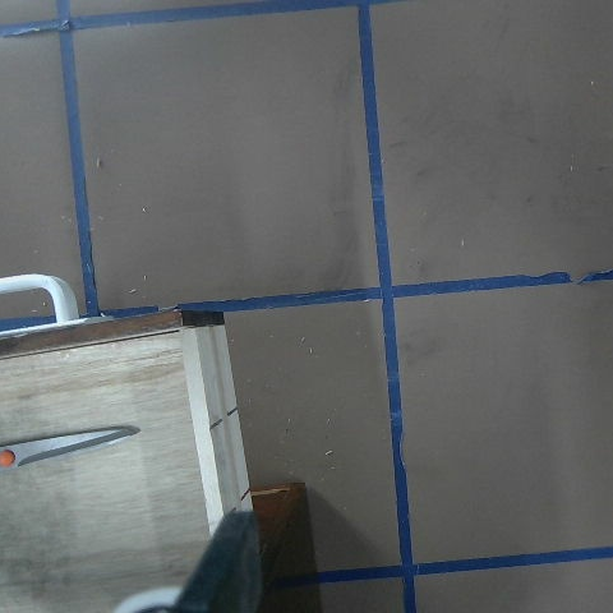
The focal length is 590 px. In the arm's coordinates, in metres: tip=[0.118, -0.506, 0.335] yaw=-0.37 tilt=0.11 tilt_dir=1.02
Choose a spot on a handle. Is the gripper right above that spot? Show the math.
Handle: at (61, 294)
Where the gripper would land: (400, 380)
Offset right in the image ≈ -0.252 m
Offset up in the image ≈ 0.077 m
Image right, in the arm's axes = (cos(yaw), sin(yaw)) = (cos(-0.37), sin(-0.37)) = (0.932, -0.362)
Image up, in the arm's axes = (-sin(yaw), cos(yaw)) = (0.362, 0.932)
Move = offset right × image right + offset up × image up = -0.252 × (0.932, -0.362) + 0.077 × (0.362, 0.932) = (-0.207, 0.163) m
Goal = tip + move = (0.118, -0.506) + (-0.207, 0.163) = (-0.089, -0.343) m
Length of the move = √((-0.207)² + 0.163²) = 0.263 m
Lined up (within 0.02 m)? 0.263 ≥ 0.02, so no
